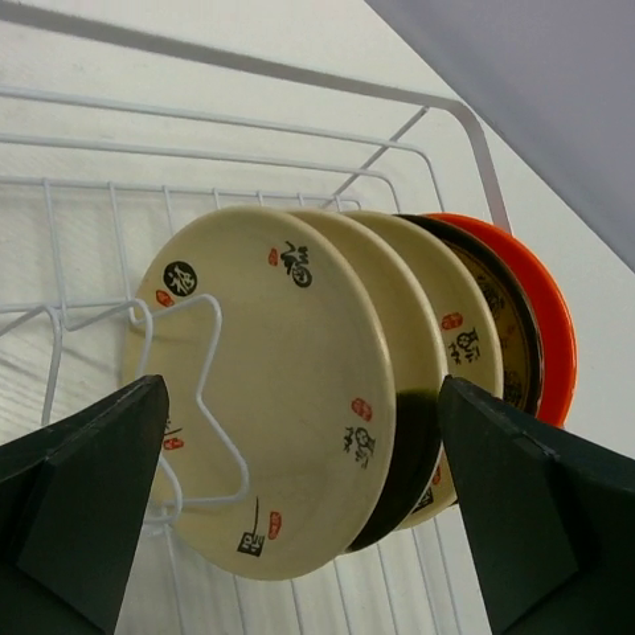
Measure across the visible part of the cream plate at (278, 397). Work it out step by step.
Real size ≈ 13.7 cm
Opposite edges: (237, 207), (307, 572)
Apparent size = √((307 - 237)² + (572 - 207)²) = 372 px
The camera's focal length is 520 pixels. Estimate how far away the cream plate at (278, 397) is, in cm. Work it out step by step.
Distance = focal length · real size / apparent size = 520 · 13.7 / 372 = 19.2 cm
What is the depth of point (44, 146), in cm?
27.3
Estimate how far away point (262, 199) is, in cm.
34.3
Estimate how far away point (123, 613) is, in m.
0.24
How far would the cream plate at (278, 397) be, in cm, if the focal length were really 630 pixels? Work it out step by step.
Distance = focal length · real size / apparent size = 630 · 13.7 / 372 = 23.2 cm
